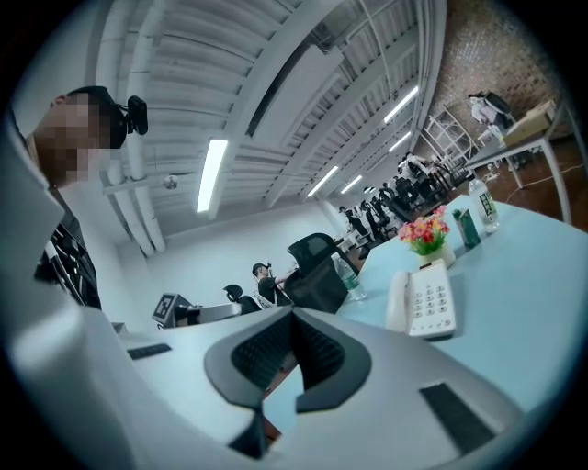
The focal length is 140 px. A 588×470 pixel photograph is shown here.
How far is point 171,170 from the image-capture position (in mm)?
1554

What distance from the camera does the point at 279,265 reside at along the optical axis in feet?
10.510

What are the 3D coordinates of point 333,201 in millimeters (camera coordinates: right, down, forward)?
(1438, -1224, 5021)

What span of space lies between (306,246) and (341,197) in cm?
492.1

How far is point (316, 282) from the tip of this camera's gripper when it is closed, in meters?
0.564

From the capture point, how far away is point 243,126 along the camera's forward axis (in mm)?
1453

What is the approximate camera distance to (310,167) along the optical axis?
3.822 meters

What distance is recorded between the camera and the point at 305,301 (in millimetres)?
568

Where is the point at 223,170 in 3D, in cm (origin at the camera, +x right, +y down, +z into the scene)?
(-110.5, -99.7, 191.8)

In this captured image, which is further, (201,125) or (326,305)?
(201,125)

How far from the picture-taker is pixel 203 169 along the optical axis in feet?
4.356

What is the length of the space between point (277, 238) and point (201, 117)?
9.437ft

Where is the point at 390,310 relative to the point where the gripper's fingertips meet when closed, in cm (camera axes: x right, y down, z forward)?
(24.3, 13.7, 17.2)

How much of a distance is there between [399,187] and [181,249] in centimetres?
584.6

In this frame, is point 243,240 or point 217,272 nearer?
point 217,272

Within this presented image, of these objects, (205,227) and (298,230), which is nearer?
(205,227)

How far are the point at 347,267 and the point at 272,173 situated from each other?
10.212 ft

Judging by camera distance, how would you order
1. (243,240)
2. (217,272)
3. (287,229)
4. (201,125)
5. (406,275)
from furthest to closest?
(287,229) > (243,240) > (217,272) > (201,125) > (406,275)

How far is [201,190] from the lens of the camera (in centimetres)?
156.8

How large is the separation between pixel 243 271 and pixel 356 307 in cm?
260.2

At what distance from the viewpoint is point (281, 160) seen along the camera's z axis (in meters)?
2.922

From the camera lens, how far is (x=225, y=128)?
1.510 metres

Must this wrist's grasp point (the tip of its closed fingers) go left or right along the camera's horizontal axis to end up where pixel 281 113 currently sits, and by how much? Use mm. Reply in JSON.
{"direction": "left", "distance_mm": 168}

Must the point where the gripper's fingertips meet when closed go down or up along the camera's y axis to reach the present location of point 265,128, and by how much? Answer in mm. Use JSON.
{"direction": "up", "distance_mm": 1516}

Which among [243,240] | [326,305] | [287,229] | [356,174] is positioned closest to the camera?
[326,305]

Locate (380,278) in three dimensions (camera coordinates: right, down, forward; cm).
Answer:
(40.4, 20.9, 57.4)

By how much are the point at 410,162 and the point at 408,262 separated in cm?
430.9
